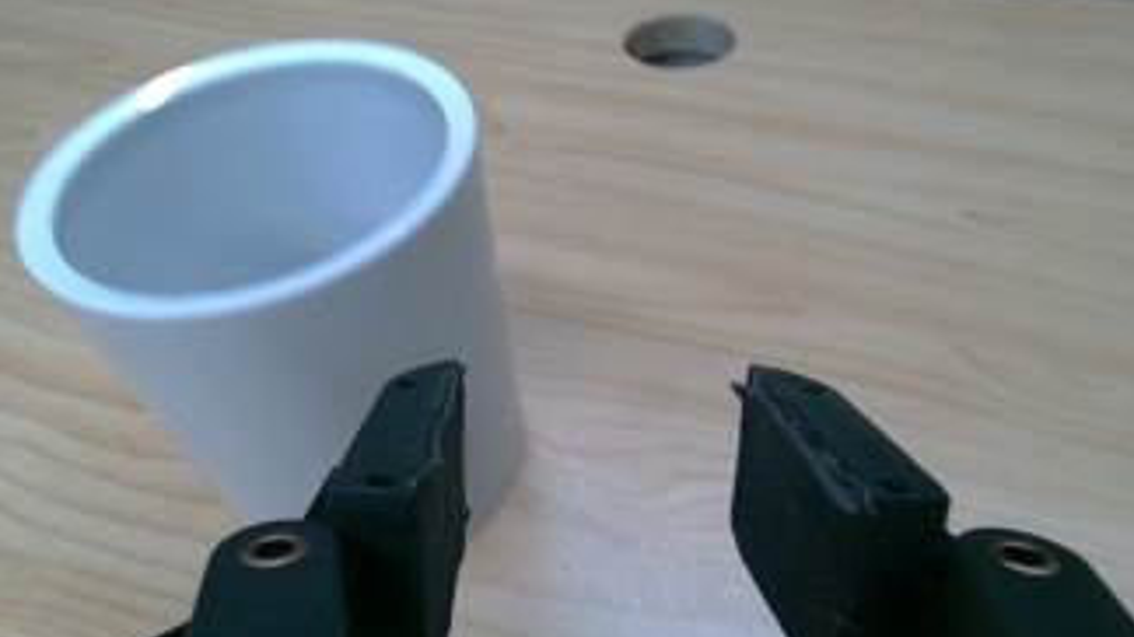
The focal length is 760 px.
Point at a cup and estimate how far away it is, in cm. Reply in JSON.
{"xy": [281, 246], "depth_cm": 19.0}
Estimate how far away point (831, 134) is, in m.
0.285
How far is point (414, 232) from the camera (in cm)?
12.9
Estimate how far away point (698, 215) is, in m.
0.263
